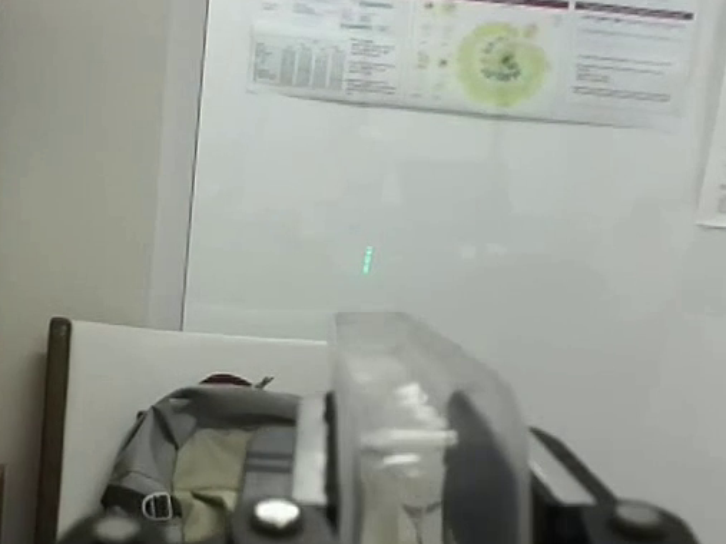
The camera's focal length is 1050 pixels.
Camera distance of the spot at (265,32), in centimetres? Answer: 117.9 centimetres
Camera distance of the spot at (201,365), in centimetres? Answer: 109.3 centimetres
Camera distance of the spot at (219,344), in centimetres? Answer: 109.7 centimetres
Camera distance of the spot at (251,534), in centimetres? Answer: 12.2 centimetres
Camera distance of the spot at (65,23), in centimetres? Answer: 110.8 centimetres
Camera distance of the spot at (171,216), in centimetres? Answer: 114.8 centimetres
